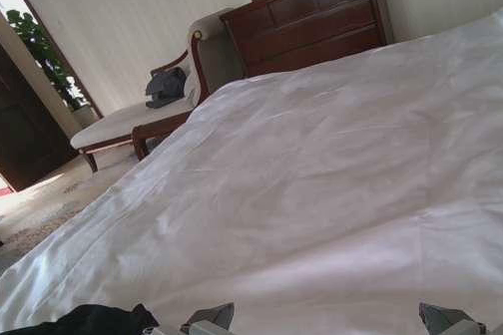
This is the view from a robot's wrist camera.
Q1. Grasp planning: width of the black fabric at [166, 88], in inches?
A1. 14.1 in

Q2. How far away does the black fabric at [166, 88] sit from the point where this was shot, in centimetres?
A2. 336.6 cm

